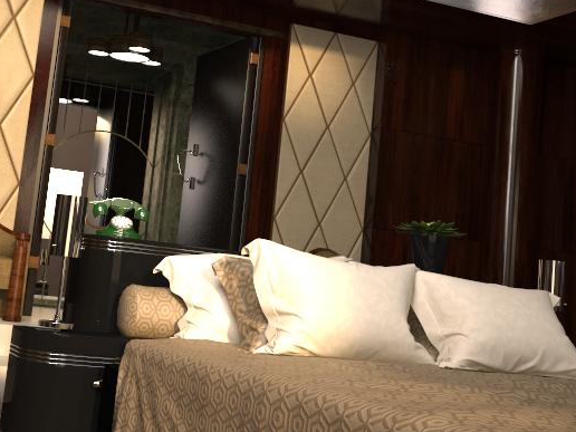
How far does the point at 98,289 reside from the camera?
308 cm

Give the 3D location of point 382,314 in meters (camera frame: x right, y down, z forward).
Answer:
(0.24, 0.25, 2.64)

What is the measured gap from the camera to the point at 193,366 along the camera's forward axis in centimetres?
230

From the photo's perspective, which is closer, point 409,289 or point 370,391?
point 370,391

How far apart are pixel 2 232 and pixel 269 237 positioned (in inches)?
63.3

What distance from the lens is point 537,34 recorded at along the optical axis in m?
5.91

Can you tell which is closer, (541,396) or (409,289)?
(541,396)

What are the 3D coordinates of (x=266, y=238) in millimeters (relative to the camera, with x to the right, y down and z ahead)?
(-131, 130, 5864)

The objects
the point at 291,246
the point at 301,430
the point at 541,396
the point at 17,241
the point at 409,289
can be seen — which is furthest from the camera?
the point at 291,246

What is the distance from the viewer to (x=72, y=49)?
23.0 ft

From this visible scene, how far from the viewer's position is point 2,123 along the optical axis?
512 centimetres

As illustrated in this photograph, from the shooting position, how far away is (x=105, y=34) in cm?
701

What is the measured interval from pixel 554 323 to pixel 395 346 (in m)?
0.53

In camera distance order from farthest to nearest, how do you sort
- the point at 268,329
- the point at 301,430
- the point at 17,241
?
the point at 17,241 > the point at 268,329 > the point at 301,430

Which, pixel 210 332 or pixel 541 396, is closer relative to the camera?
pixel 541 396

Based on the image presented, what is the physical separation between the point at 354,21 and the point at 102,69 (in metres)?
2.26

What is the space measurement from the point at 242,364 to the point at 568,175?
475 centimetres

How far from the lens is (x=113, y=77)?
7.36 m

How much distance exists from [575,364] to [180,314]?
1.12 meters

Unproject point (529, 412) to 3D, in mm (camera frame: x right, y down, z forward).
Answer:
(390, 317, 1680)

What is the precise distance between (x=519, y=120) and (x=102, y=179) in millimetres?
3063

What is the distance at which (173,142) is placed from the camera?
7.26 meters

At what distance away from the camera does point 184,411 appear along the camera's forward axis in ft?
7.57
